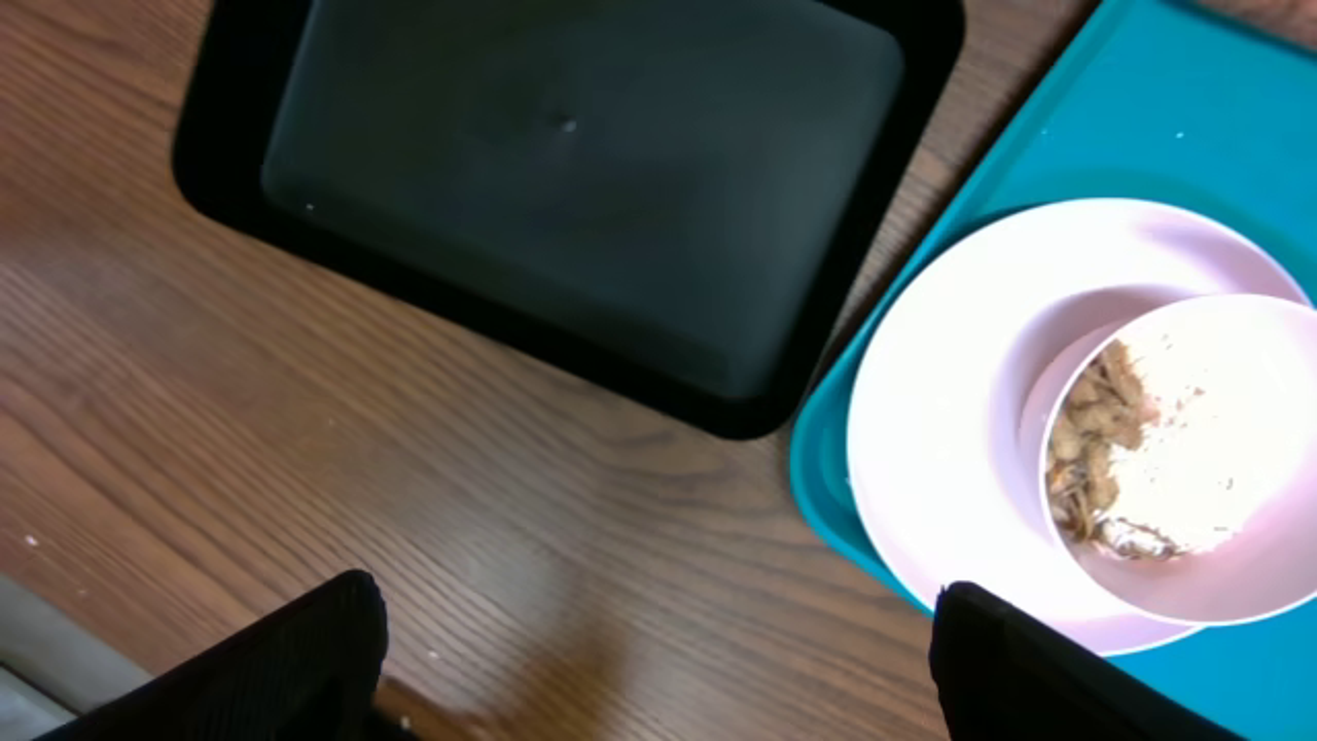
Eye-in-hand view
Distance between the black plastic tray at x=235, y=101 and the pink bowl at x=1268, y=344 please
0.427 m.
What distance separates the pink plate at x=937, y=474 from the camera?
0.286 m.
